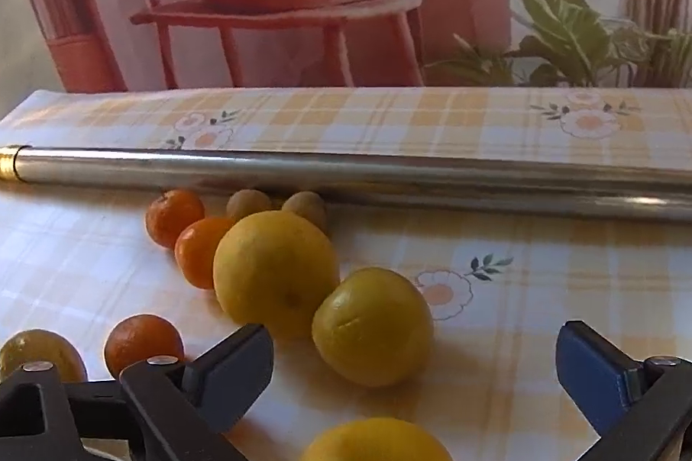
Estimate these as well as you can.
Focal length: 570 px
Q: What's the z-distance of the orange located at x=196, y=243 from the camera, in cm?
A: 25.9 centimeters
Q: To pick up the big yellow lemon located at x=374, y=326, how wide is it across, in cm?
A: 4.5 centimeters
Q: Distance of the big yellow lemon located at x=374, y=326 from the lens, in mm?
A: 202 millimeters
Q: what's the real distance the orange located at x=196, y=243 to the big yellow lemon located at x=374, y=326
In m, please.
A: 0.110 meters
